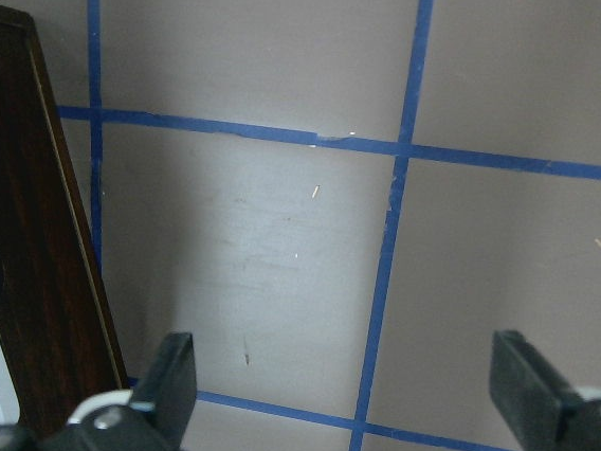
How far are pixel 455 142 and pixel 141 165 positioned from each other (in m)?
0.237

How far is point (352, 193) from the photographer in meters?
0.368

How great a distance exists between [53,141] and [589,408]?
0.380 m

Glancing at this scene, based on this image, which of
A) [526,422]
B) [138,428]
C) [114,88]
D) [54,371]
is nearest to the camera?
[138,428]

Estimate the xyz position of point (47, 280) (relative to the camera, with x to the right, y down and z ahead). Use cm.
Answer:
(-17.9, 3.9, 35.2)

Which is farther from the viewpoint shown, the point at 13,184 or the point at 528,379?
the point at 13,184

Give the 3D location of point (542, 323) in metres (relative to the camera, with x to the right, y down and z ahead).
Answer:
(0.182, 0.074, 0.370)

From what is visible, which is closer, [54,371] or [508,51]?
[508,51]

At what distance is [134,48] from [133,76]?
20 mm

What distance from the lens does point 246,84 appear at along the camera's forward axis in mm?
360

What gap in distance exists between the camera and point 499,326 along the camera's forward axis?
14.80 inches

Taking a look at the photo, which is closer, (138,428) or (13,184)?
(138,428)

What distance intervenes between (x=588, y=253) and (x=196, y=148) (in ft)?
0.975

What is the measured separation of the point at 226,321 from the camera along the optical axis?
412 millimetres

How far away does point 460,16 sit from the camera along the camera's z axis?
326mm

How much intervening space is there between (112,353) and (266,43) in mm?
277

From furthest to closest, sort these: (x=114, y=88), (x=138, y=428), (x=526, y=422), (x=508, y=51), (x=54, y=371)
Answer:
(x=114, y=88) → (x=54, y=371) → (x=508, y=51) → (x=526, y=422) → (x=138, y=428)

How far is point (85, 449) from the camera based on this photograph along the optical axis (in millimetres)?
92

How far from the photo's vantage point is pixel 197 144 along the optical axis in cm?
37.7

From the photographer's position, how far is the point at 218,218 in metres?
0.390

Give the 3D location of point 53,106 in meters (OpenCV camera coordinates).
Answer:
(-0.188, -0.091, 0.378)

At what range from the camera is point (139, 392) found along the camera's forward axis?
114mm

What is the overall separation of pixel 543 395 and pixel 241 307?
0.315m
